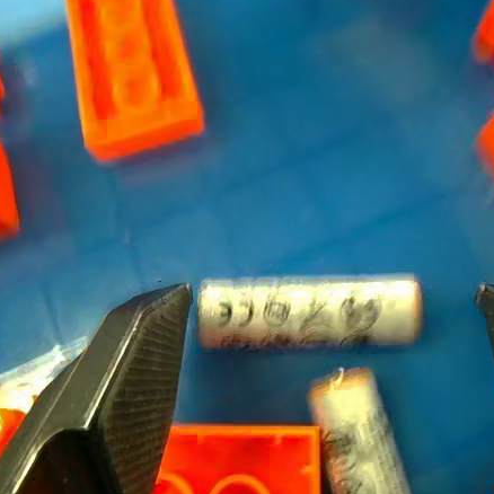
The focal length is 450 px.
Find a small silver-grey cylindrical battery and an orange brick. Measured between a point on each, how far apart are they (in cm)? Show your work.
Small silver-grey cylindrical battery: at (308, 311), depth ≈ 10.3 cm
Orange brick: at (237, 477), depth ≈ 9.0 cm
Offset across the image ≈ 3.6 cm
Depth offset = 10.3 − 9.0 = 1.3 cm
Straight-line distance = √(offset across the image² + depth offset²) = √(3.6² + 1.3²) = 3.8 cm
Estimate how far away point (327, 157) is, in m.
0.125
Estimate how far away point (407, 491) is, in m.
0.094
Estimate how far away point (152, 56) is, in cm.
12.9
